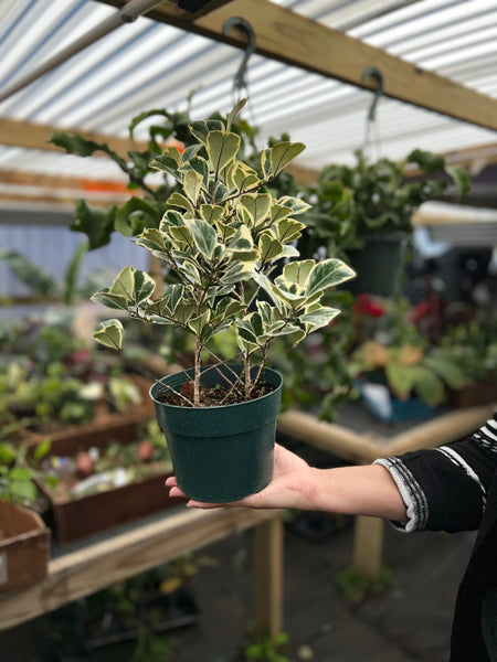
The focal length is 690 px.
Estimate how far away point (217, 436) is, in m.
0.766
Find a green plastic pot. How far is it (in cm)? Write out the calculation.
Location: (220, 438)
Opposite edges: (203, 369), (238, 500)
Size in pixels = √((238 − 203)² + (500 − 369)²) = 136 px
Actual size ≈ 15.4 cm
Distance from the camera = focal length × actual size / size in pixels = 690 × 15.4 / 136 = 78.1 cm
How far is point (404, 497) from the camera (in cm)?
90.5
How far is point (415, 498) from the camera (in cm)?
90.3
